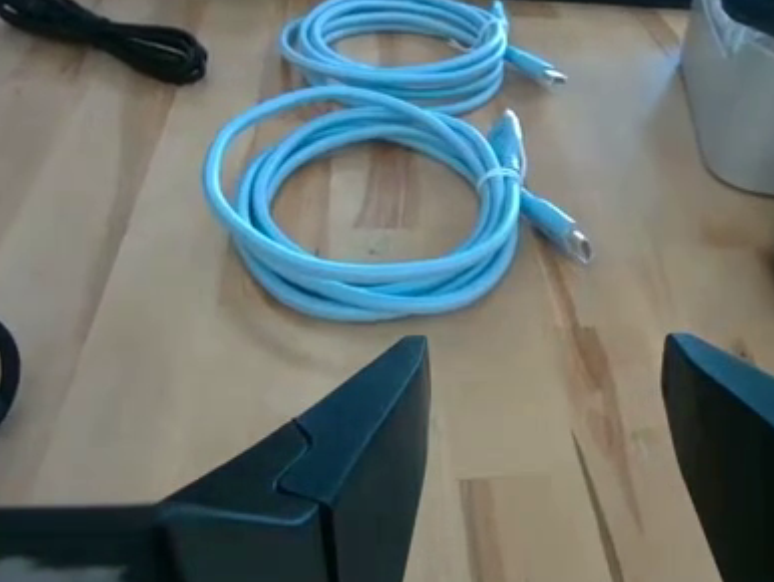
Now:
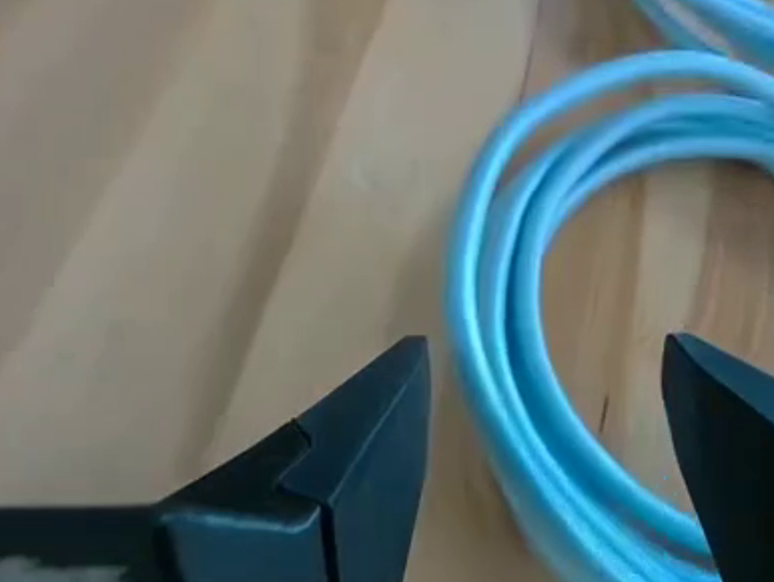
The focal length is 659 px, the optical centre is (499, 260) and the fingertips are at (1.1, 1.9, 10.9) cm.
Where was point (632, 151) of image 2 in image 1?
[312, 143]
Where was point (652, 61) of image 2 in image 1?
[301, 93]
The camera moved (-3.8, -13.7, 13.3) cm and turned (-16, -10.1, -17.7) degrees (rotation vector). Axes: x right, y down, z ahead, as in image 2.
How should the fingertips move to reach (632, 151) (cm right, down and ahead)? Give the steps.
In image 1: (312, 143)
Lens distortion: small
With the camera's turn undone = (312, 143) rotated by (16, 10.1, 17.7) degrees = (496, -92)
Parallax in y = -92 - 151 = -243 px
Pixels from centre = -92 - 260 = -352 px
Depth = (focal length * move down - pixels from centre * move ahead) / parallax = (659 * (-13.7) - (-352) * 13.3) / (-243) = (-9028.3 - (-4681.6)) / (-243) = -4346.7 / (-243) = 17.9 cm
Right of the camera = (x - centre x) * depth / focal length = (632 - 499) * 17.9 / 659 = 3.6 cm
Down from the camera = (y - centre y) * depth / focal length = (151 - 260) * 17.9 / 659 = -3.0 cm
From the fingertips = (right, down, depth) - fingertips = (3.6, -3.0, 17.9) - (1.1, 1.9, 10.9) = (2.5, -4.9, 7.0) cm
Between the fingers? no
